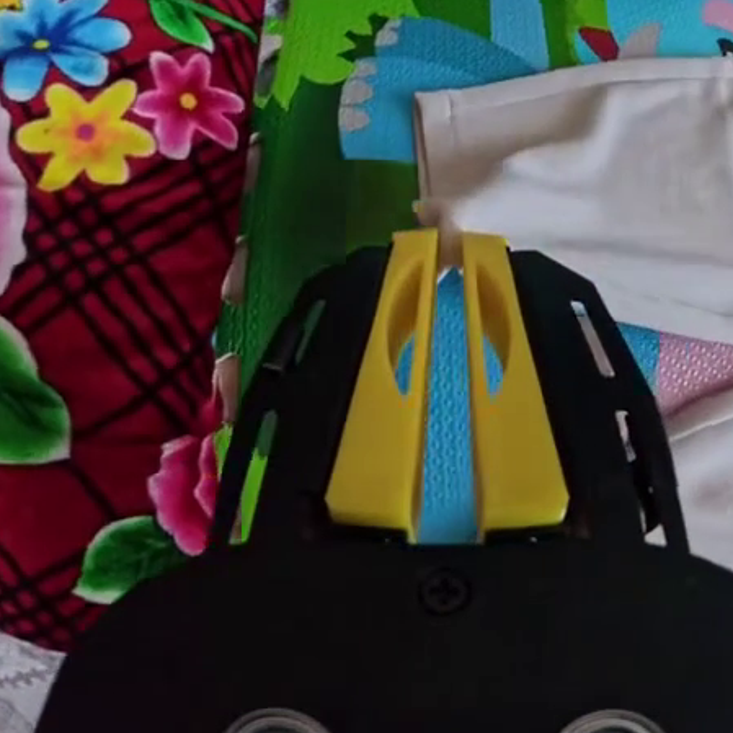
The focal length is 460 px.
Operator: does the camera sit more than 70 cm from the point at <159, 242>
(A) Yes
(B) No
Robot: B
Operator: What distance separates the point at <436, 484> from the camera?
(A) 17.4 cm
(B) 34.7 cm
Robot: B
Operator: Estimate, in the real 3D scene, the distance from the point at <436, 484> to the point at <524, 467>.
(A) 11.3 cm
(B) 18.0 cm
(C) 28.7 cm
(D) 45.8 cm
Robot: C
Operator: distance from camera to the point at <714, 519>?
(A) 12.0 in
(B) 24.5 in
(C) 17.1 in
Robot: A
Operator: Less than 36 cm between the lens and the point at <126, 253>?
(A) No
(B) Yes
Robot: B
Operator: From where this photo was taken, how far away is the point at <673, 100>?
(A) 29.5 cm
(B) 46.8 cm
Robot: A
